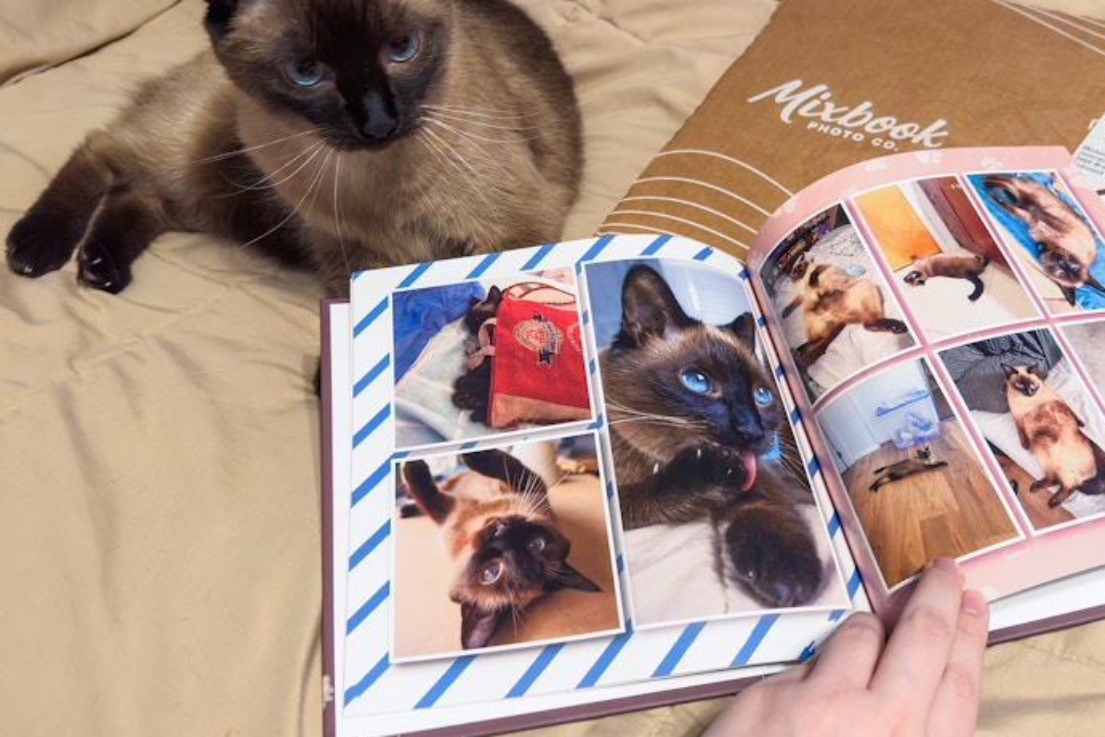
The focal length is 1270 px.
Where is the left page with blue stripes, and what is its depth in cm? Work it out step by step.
Pixel: (498, 539)
Endpoints: (465, 260), (575, 716)
Size in the image = √((575 − 465)² + (716 − 260)²) = 469 px
Real size ≈ 19.0 cm
Distance from the camera = focal length × real size / size in the image = 1270 × 19.0 / 469 = 51.4 cm
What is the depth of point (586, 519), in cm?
51.9
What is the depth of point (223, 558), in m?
0.528
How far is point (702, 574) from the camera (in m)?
0.499
